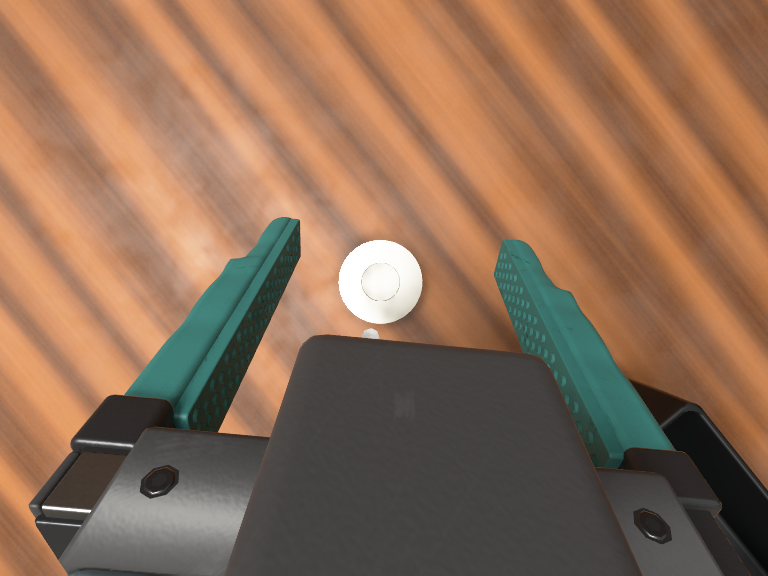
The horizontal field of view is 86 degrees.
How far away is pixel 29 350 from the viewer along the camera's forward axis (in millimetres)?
302

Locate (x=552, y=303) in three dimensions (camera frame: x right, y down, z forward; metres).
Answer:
(0.051, 0.005, 0.123)

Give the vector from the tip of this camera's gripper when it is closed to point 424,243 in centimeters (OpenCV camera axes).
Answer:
(2.4, -1.6, 13.5)

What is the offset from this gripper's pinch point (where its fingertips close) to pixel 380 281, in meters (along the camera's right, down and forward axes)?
(-0.009, 0.012, 0.135)

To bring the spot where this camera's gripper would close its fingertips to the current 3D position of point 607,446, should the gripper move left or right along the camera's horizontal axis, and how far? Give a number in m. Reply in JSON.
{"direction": "right", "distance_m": 0.037}

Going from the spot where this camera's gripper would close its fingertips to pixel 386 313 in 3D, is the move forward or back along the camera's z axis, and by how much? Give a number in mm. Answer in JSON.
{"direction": "forward", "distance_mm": 127}

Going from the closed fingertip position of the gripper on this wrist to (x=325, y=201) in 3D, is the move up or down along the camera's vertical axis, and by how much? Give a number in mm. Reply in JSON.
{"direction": "up", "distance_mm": 47}

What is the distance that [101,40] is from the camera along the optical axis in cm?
29.7

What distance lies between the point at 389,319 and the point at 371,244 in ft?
0.182

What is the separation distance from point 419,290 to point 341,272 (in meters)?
0.057

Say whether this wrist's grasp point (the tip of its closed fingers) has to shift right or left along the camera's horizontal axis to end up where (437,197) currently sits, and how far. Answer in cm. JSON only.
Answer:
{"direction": "right", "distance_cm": 3.3}

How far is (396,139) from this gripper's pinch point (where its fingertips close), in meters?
0.162

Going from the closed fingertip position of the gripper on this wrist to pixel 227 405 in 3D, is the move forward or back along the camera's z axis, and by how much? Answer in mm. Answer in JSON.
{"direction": "back", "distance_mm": 71}

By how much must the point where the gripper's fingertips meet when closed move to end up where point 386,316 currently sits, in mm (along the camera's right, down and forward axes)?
(-5, 37, 127)

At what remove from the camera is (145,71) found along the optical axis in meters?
0.298

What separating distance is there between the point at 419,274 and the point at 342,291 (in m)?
0.057

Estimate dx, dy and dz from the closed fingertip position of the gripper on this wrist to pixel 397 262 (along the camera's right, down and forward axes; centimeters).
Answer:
(0.3, -0.2, 12.7)

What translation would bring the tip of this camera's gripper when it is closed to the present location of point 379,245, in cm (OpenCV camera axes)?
(-1.0, -1.4, 12.6)

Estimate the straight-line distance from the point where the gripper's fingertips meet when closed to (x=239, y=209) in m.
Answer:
0.179

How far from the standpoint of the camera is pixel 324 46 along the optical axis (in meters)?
0.299
